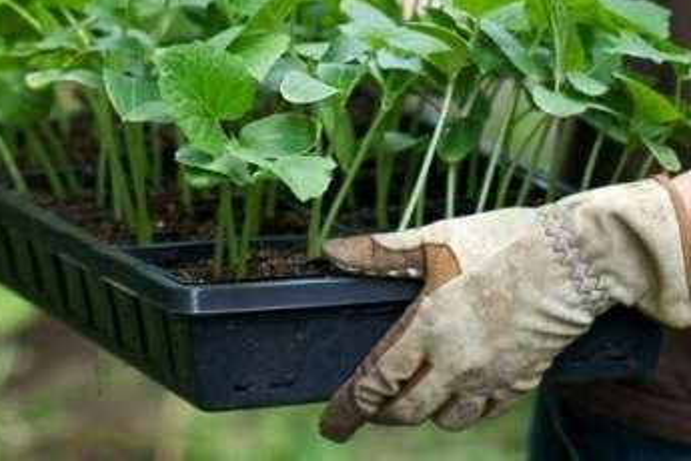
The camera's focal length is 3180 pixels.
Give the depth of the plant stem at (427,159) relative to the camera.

178 centimetres

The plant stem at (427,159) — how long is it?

9 centimetres

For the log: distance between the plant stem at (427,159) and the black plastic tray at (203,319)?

18 centimetres

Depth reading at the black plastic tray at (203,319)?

168 centimetres

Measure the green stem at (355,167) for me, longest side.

9 centimetres

